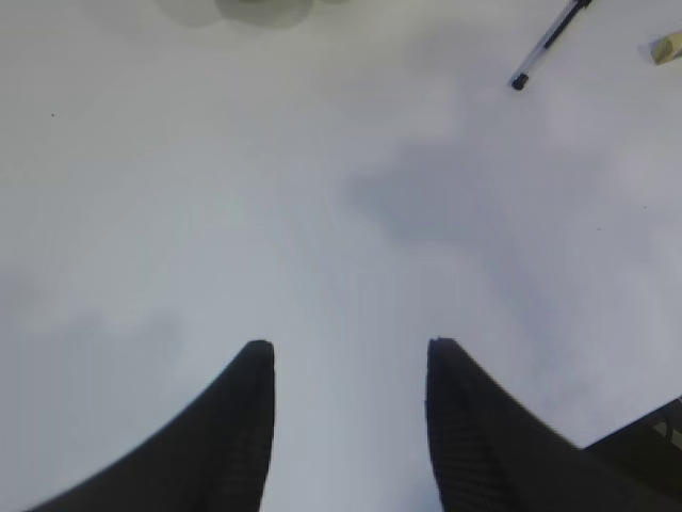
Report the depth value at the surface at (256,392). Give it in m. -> 0.098 metres
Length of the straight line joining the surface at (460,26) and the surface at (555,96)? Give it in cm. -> 8.6 centimetres
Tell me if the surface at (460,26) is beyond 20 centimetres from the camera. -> yes
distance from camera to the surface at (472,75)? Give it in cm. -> 37.9 centimetres
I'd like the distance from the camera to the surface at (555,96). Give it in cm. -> 37.4 centimetres
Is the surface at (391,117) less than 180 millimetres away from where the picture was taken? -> no
